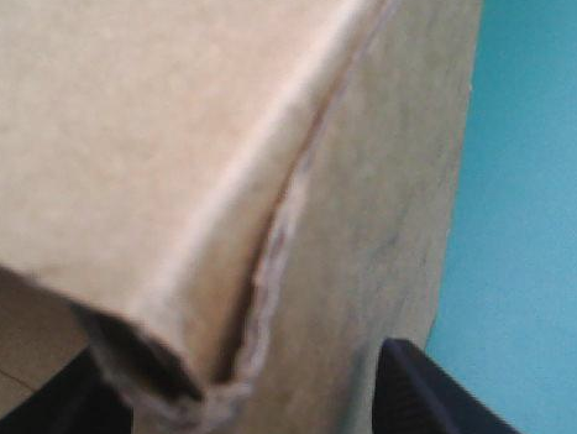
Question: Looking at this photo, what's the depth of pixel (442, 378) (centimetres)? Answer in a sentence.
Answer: Pixel (442, 378) is at a depth of 10.3 cm.

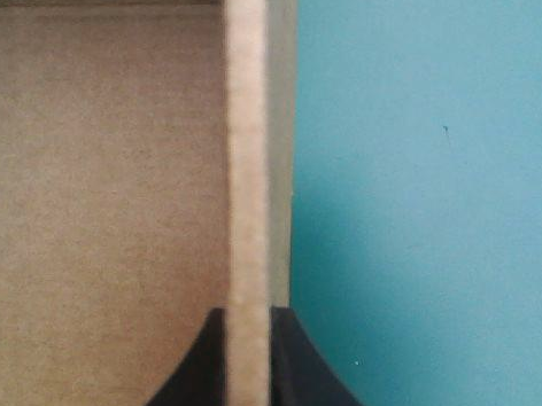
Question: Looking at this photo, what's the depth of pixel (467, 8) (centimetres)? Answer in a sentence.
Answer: Pixel (467, 8) is at a depth of 32.8 cm.

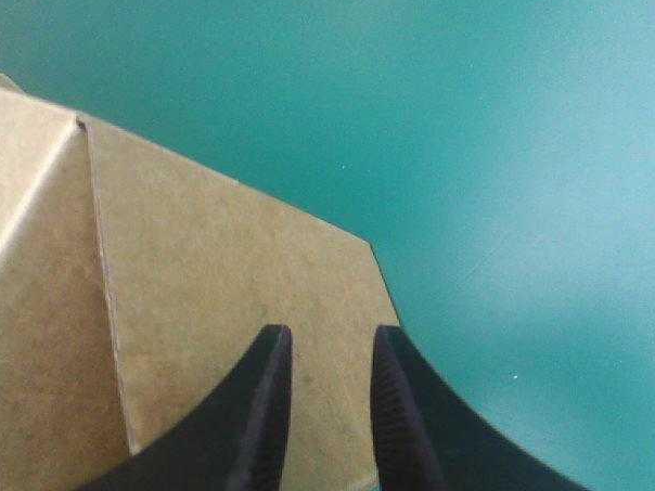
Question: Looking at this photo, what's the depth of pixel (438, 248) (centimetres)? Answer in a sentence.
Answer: Pixel (438, 248) is at a depth of 26.6 cm.

